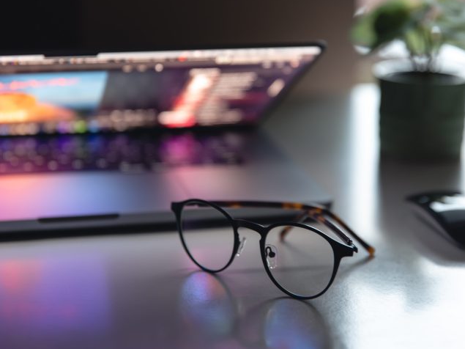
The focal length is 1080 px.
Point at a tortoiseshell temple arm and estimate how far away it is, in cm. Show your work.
Position in the image: (304, 215)
Endpoints: (215, 201), (375, 249)
Apparent size = √((375 − 215)² + (249 − 201)²) = 167 px
Physical size ≈ 11.9 cm
Distance from the camera = focal length × physical size ÷ apparent size = 1080 × 11.9 ÷ 167 = 77.0 cm
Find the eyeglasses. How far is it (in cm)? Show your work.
Position in the image: (277, 243)
Endpoints: (176, 223), (373, 254)
Apparent size = √((373 − 176)² + (254 − 223)²) = 199 px
Physical size ≈ 13.8 cm
Distance from the camera = focal length × physical size ÷ apparent size = 1080 × 13.8 ÷ 199 = 74.9 cm
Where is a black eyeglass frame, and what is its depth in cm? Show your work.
Position in the image: (263, 234)
Endpoints: (172, 210), (371, 254)
Apparent size = √((371 − 172)² + (254 − 210)²) = 204 px
Physical size ≈ 13.5 cm
Distance from the camera = focal length × physical size ÷ apparent size = 1080 × 13.5 ÷ 204 = 71.5 cm
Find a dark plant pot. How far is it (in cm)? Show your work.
Position in the image: (422, 115)
Endpoints: (415, 160), (428, 72)
Apparent size = √((428 − 415)² + (160 − 72)²) = 89 px
Physical size ≈ 7.6 cm
Distance from the camera = focal length × physical size ÷ apparent size = 1080 × 7.6 ÷ 89 = 92.2 cm
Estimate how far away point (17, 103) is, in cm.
90.0
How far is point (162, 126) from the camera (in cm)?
97.3
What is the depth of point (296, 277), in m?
0.719
